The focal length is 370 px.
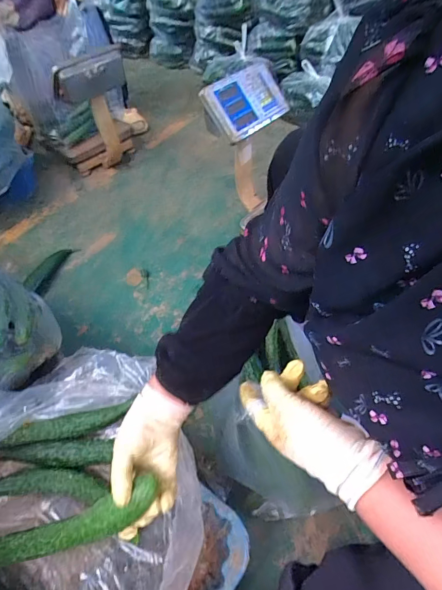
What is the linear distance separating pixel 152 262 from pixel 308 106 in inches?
38.83

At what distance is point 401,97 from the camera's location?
18.9cm

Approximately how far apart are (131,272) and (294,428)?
0.86 meters

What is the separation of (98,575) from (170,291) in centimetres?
65.8

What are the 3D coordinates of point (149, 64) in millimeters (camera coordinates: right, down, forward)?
(-459, -1473, 2342)

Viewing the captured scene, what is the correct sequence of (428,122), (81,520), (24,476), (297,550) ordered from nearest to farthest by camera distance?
(428,122) → (81,520) → (24,476) → (297,550)

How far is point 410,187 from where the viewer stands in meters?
0.20

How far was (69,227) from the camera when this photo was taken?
4.039 feet

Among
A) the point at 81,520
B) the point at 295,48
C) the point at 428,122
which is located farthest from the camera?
the point at 295,48

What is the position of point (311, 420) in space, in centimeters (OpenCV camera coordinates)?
(7.5, 10.5, 30.6)

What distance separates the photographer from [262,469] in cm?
58.0

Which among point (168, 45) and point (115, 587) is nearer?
point (115, 587)

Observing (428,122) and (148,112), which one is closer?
(428,122)

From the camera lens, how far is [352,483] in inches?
11.08

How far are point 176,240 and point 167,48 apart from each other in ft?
5.69

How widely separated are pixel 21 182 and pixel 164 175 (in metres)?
0.52

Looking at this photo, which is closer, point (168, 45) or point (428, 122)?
point (428, 122)

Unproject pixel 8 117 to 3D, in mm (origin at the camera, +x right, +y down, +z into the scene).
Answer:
(-706, -588, 1216)

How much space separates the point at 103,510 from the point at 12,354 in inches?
12.53

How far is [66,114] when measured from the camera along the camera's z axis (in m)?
1.43

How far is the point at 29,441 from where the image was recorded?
583 millimetres

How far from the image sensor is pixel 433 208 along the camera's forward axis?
0.19 m

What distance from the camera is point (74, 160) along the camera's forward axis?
1.45 m
